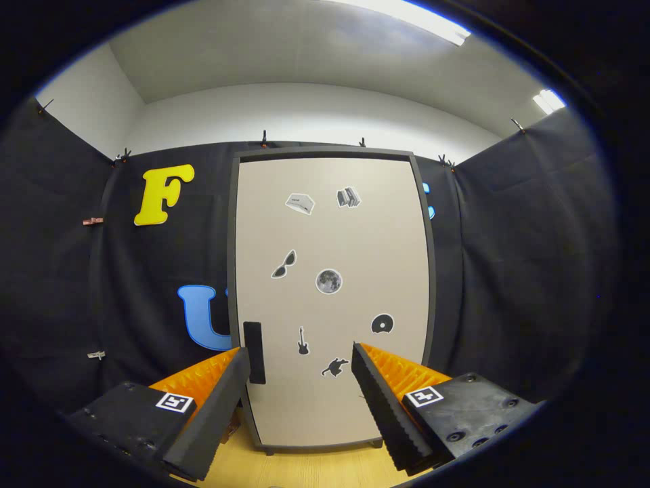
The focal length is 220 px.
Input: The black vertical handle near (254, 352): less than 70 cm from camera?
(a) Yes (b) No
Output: a
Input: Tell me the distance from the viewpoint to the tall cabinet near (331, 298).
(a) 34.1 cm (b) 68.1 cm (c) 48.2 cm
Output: a
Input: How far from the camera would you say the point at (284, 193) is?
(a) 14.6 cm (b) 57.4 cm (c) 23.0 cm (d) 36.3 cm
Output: d
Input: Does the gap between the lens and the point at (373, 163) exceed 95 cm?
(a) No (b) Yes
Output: a
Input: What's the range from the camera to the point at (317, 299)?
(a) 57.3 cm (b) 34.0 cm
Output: b
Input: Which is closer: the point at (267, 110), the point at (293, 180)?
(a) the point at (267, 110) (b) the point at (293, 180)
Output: b
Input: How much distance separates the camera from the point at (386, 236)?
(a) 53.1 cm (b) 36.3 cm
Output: b
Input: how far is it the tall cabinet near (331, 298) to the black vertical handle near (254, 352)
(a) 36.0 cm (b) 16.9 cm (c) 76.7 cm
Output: b
